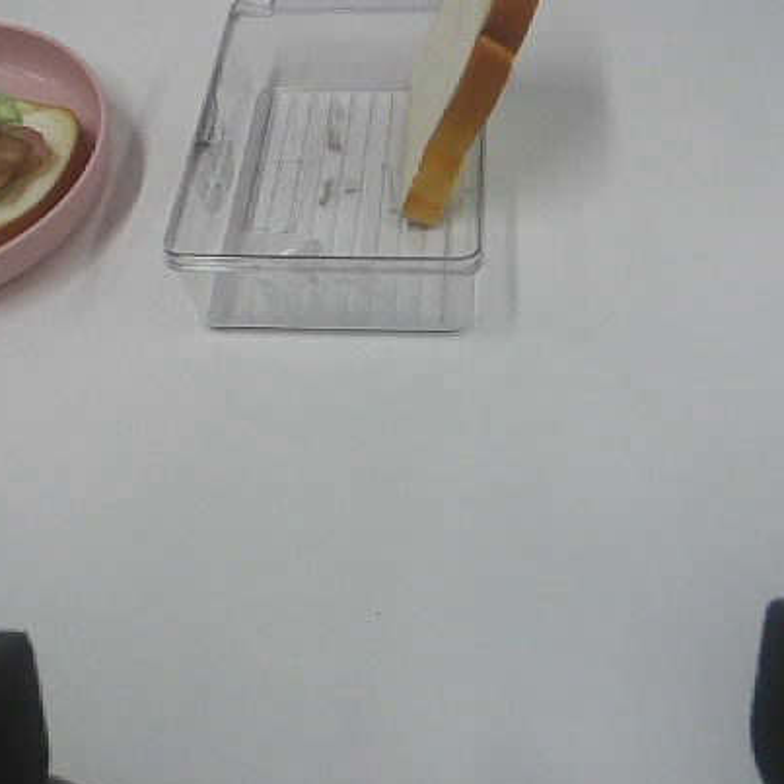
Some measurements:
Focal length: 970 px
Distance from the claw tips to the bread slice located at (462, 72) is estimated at 323 millimeters.
